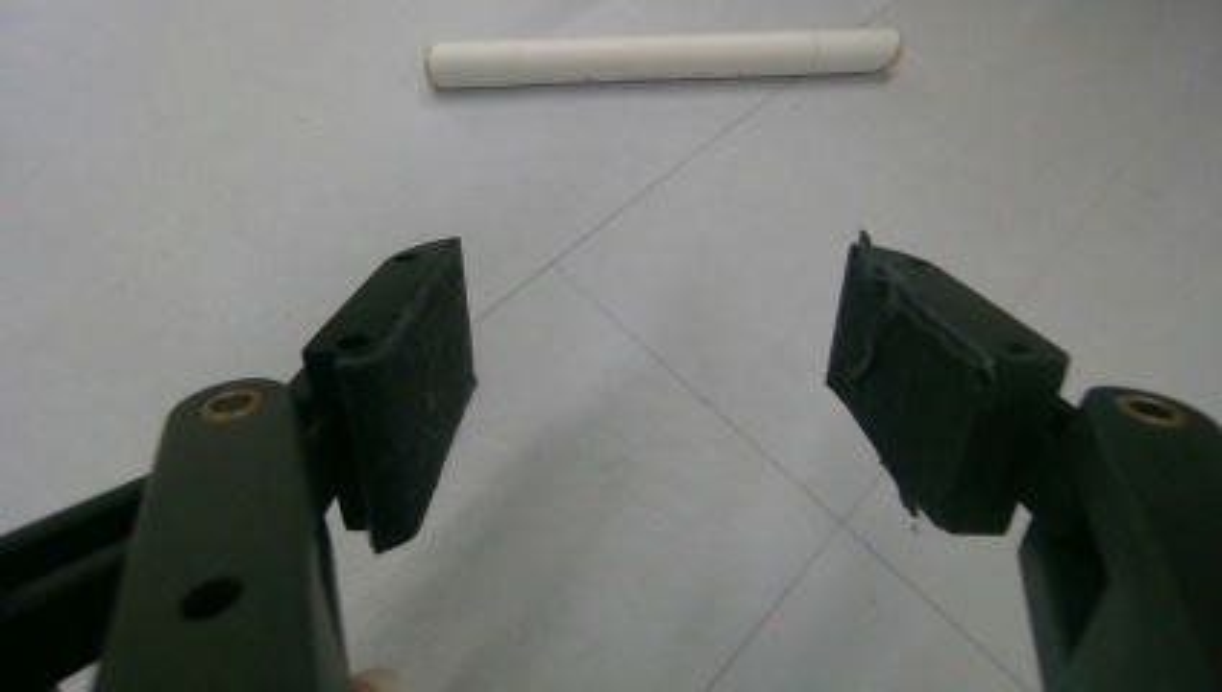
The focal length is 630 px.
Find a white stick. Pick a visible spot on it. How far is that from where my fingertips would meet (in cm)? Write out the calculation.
Where the fingertips would meet: at (638, 319), depth ≈ 10.8 cm
White stick: at (773, 53), depth ≈ 18.9 cm
Forward = object depth − fingertip depth = 18.9 − 10.8 = 8.1 cm
Right of the fingertips ≈ 4.5 cm
Down from the fingertips ≈ -8.4 cm
Straight-line distance = √(forward² + right² + down²) = √(8.1² + 4.5² + (-8.4)²) = 12.5 cm
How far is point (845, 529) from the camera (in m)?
0.133
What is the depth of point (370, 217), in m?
0.166
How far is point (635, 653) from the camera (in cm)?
12.0
